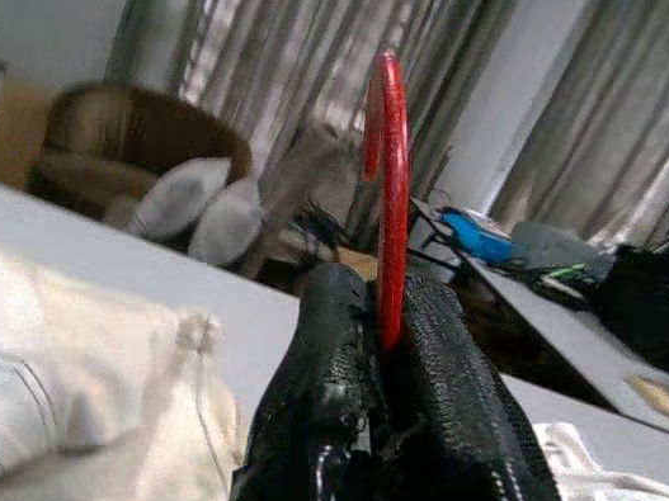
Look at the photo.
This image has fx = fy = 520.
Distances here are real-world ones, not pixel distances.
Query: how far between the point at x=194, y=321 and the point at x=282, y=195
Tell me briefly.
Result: Roughly 88.4 cm.
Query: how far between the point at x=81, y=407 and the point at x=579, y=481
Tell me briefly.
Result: Roughly 38.9 cm.
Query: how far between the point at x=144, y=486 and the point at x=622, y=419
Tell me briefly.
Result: Roughly 74.3 cm.
